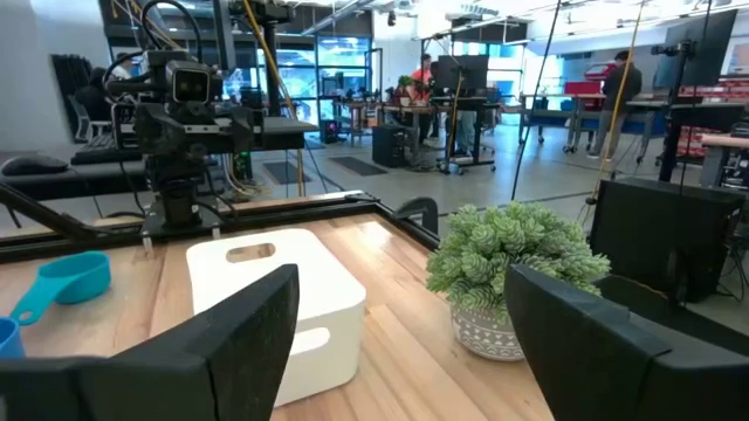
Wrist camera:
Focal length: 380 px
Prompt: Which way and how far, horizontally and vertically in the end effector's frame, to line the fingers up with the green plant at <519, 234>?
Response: Move 11.6 centimeters right and 7.7 centimeters down.

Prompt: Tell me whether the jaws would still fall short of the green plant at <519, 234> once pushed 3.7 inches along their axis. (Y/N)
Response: Y

